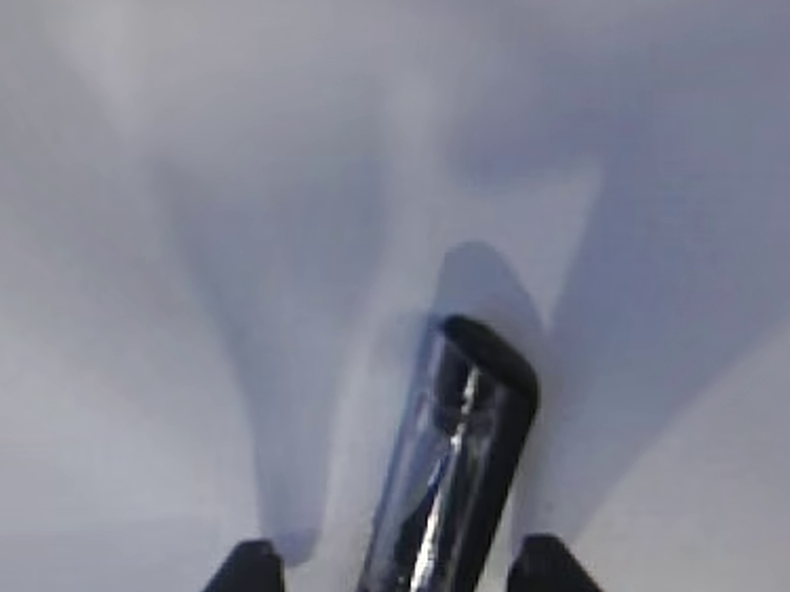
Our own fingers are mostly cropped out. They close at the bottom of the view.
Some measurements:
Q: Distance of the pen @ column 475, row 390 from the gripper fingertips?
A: ~2.7 cm.
